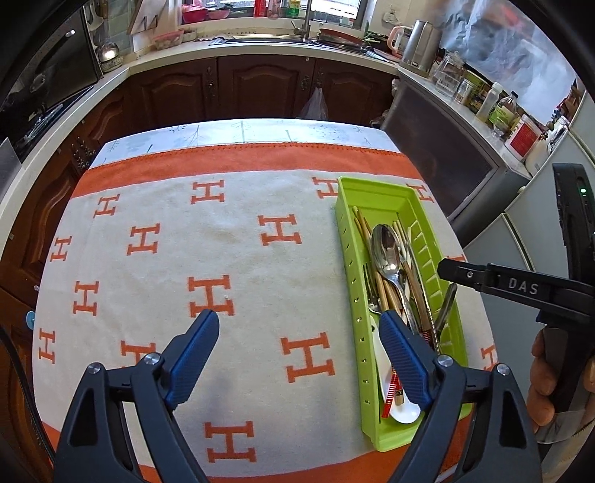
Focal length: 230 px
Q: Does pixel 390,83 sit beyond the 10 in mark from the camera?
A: yes
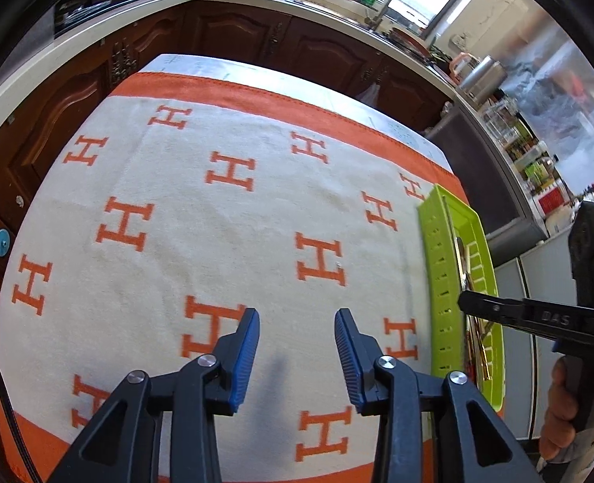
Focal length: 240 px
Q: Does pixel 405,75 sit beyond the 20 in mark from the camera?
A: yes
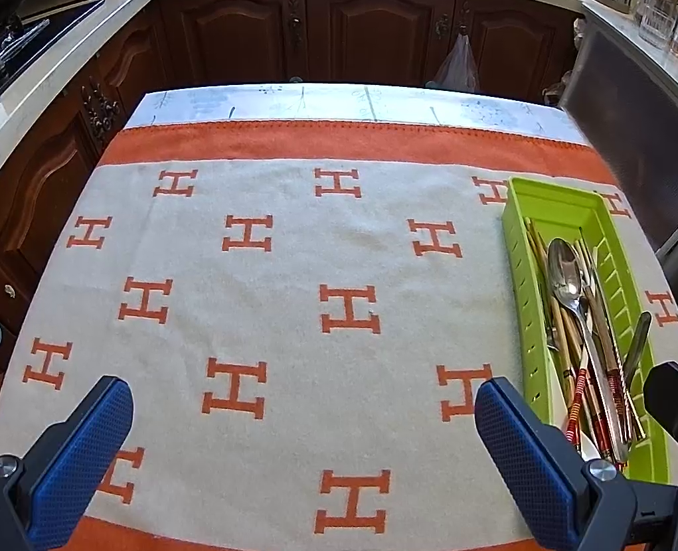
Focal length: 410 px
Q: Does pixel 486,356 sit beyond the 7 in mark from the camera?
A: yes
